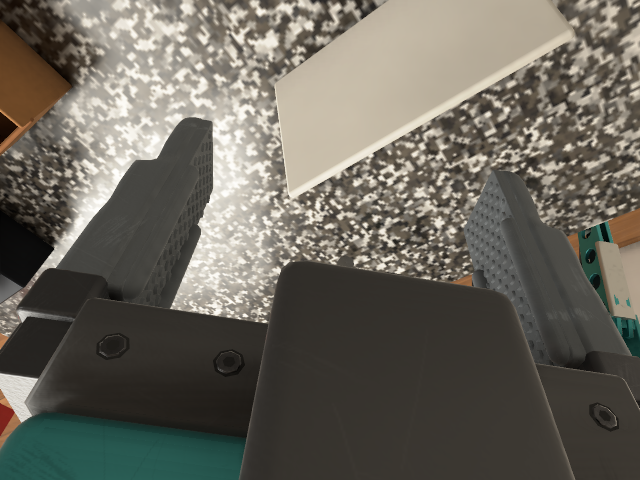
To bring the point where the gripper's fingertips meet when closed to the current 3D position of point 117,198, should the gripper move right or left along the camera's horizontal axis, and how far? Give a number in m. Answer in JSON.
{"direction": "left", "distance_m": 0.059}

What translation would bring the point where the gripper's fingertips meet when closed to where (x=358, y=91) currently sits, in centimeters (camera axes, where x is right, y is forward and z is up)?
(1.0, 6.8, 5.4)

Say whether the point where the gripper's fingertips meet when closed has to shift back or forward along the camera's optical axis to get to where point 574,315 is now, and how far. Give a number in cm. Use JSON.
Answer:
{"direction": "back", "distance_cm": 5.5}

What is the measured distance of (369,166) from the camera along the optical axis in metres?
0.33

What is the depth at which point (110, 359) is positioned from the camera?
0.07 meters

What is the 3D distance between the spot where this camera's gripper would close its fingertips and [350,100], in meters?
0.09

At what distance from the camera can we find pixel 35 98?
10.65 inches

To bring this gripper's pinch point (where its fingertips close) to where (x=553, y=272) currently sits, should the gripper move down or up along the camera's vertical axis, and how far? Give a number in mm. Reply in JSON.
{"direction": "down", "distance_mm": 30}

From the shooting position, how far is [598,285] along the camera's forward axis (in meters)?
0.77

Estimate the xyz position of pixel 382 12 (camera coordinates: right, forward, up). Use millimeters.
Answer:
(34, 237, 122)

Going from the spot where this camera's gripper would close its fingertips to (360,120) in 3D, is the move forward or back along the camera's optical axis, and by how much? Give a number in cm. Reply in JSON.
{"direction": "forward", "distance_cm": 5.9}

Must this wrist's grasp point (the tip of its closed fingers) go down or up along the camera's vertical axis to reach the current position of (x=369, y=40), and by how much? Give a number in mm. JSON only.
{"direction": "up", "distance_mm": 85}

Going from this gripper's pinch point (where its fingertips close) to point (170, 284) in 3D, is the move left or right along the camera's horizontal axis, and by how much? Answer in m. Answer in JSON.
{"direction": "left", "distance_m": 0.050}

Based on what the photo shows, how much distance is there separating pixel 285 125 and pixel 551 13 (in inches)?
5.37

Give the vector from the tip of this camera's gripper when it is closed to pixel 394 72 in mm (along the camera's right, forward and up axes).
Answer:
(27, 58, 60)

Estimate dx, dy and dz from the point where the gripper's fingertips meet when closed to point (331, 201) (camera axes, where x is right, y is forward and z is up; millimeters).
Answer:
(-1, 193, 9)

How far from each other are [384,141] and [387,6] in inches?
3.44

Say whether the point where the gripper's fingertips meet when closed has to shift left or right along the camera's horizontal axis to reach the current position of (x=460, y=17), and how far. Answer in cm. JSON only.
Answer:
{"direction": "right", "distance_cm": 5.5}

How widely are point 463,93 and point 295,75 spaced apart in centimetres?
11.3

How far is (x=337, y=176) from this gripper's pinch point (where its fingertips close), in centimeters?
17.9
